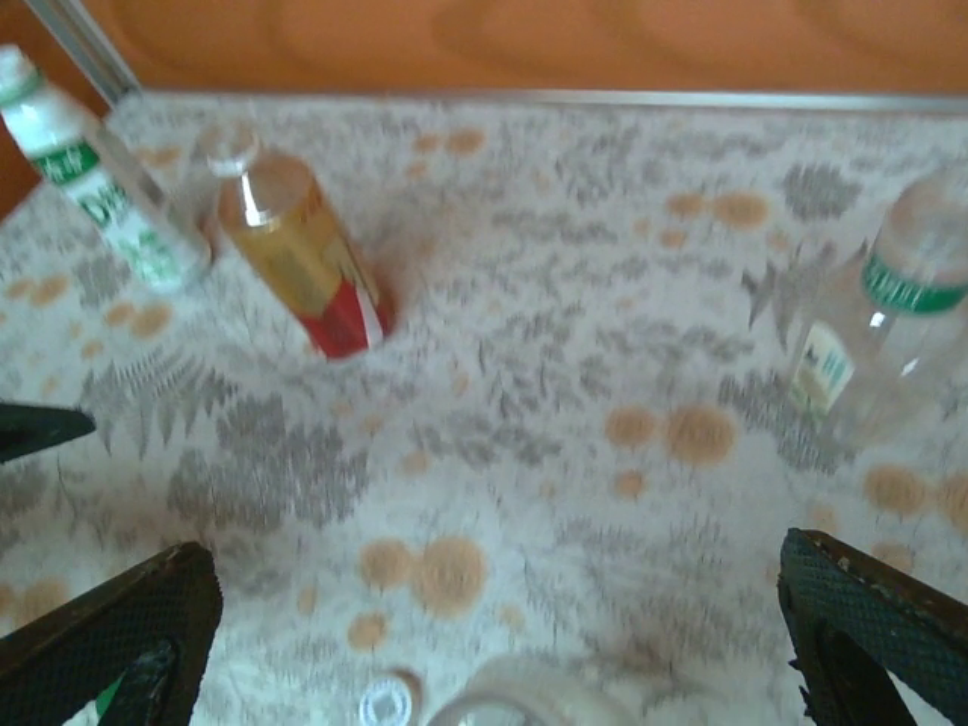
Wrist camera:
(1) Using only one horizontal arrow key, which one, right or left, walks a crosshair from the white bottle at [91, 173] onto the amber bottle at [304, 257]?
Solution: right
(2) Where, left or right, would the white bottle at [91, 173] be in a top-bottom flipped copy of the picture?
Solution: left
